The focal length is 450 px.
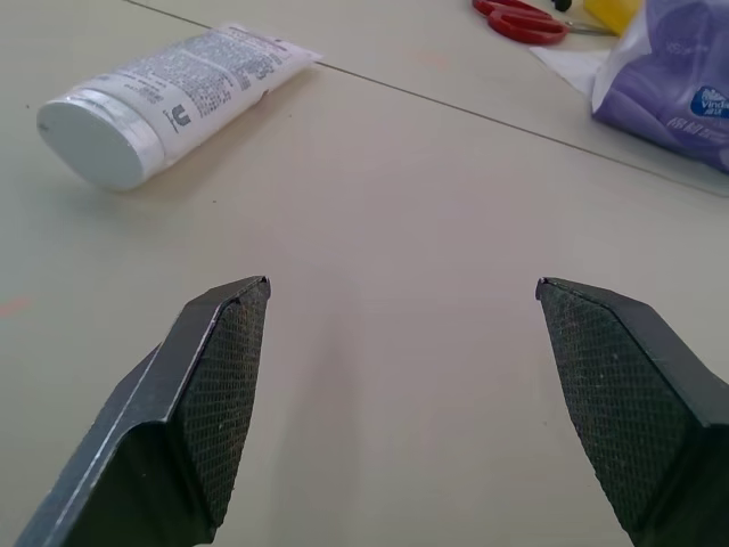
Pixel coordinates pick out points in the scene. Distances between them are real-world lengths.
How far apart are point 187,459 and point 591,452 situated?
67 millimetres

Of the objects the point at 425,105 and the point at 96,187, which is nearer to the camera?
the point at 96,187

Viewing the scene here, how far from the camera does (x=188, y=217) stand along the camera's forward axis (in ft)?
0.560

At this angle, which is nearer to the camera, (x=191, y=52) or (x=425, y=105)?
(x=191, y=52)

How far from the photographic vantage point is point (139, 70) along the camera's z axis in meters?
0.170

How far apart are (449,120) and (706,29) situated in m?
0.172

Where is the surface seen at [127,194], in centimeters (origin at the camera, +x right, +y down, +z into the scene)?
(-8.9, -3.0, 17.2)

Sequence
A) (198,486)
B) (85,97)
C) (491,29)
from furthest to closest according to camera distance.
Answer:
(491,29) > (85,97) > (198,486)

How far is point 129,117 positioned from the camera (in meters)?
0.152

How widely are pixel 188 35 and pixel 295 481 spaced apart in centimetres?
26.4

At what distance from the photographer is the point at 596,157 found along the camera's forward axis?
0.285 m

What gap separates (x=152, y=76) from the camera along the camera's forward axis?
0.170 metres

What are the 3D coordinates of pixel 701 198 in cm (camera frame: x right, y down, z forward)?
(21.3, -4.6, 28.0)

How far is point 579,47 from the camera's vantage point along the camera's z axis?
0.419 meters

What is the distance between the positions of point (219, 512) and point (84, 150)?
0.464ft

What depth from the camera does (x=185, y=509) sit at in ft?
0.205

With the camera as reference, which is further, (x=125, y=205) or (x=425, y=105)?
(x=425, y=105)

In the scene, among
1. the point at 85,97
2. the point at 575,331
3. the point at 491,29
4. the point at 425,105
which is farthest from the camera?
the point at 491,29

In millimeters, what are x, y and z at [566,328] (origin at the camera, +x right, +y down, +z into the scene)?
(41, 11, 90)

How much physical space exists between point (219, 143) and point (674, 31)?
0.945ft

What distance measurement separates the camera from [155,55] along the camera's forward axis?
0.191m

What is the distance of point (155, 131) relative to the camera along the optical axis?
0.159 m
